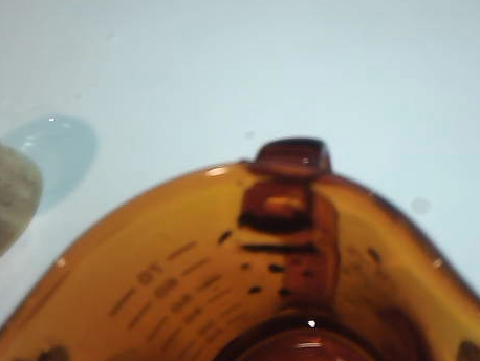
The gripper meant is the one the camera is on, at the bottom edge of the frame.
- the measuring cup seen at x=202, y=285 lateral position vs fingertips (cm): left 1
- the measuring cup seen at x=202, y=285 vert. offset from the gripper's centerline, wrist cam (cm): up 2
